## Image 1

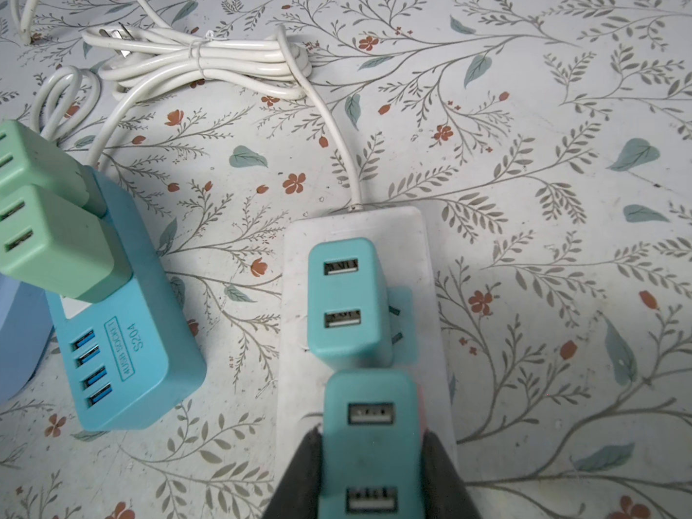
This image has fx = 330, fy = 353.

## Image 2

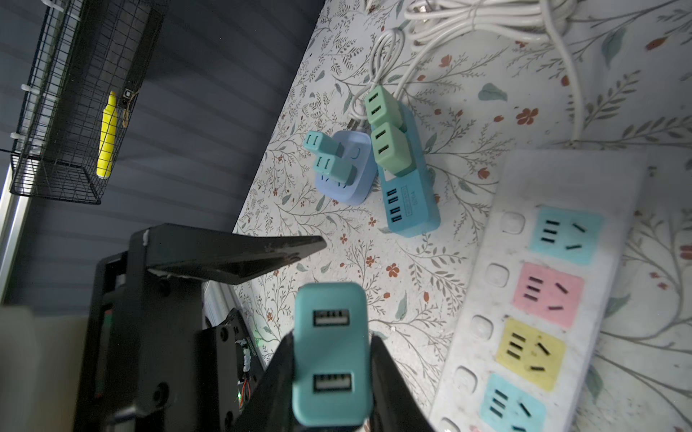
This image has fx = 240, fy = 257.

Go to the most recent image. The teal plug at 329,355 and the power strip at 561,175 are 8.4 in apart.
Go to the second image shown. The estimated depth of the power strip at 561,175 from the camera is 7.2 in.
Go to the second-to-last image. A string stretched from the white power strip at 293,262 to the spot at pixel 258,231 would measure 2.4 in.
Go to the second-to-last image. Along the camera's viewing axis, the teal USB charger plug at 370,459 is 3.3 in out.
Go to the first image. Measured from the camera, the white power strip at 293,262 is 6.9 in away.
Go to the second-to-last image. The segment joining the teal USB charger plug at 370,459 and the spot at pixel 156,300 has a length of 6.3 in.
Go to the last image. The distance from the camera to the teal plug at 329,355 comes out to 3.1 in.
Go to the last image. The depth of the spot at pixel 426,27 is 12.2 in.
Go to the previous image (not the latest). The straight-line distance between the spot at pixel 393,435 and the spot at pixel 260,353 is 4.9 in.
